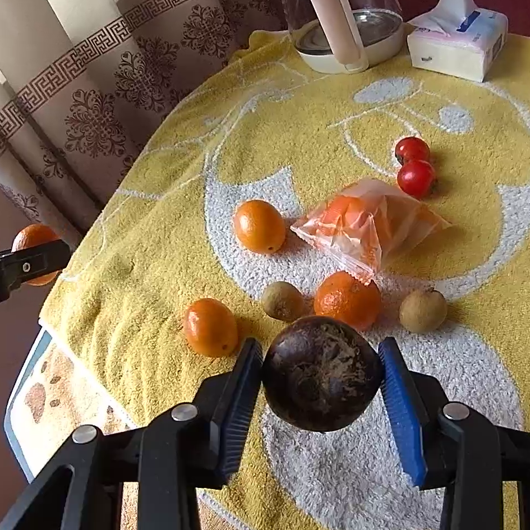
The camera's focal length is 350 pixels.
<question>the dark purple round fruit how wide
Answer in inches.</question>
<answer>Something like 1.5 in.</answer>
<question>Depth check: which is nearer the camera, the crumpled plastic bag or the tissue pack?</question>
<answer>The crumpled plastic bag sits closer.</answer>
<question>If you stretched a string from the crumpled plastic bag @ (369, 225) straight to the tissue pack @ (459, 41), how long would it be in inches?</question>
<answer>I get 10.3 in.</answer>
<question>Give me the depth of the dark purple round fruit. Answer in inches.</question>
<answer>The depth is 4.1 in.</answer>
